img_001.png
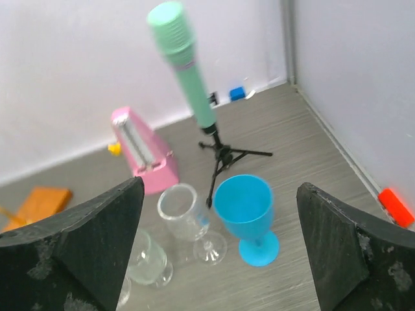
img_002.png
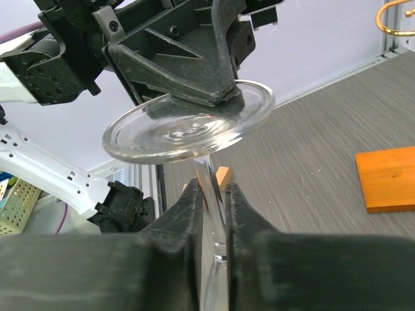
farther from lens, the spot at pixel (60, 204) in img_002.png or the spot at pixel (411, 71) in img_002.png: spot at pixel (60, 204) in img_002.png
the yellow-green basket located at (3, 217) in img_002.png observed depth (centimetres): 73.2
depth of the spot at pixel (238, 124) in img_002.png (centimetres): 10.3
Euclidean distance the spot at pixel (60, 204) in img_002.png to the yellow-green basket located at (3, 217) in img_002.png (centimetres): 13.0
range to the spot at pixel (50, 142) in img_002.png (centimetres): 76.7
